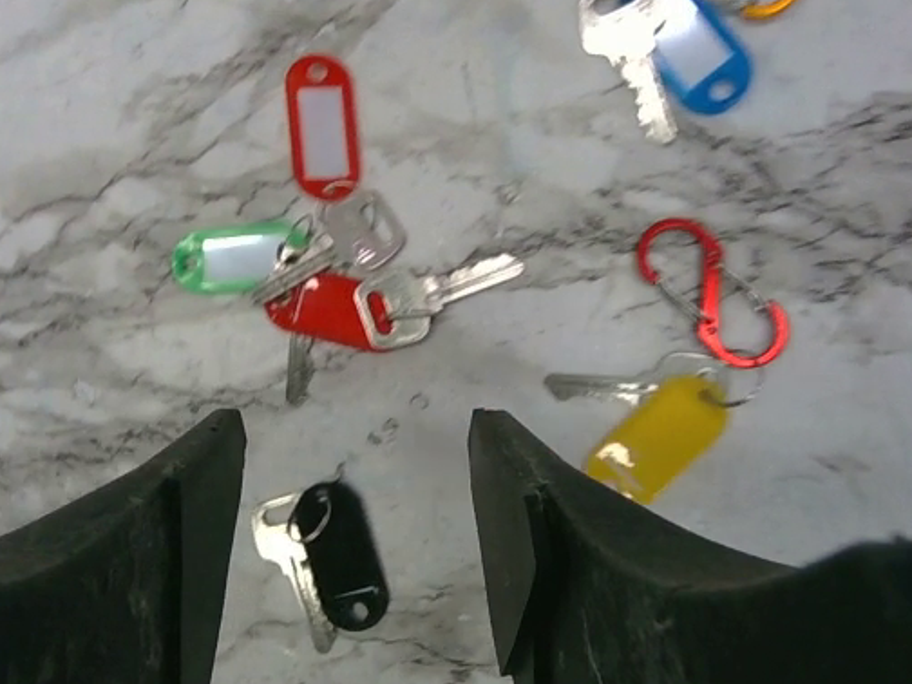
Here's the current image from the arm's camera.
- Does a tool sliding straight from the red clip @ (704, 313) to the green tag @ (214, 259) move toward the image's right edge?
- No
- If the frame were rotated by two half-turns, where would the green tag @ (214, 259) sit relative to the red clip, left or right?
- Left
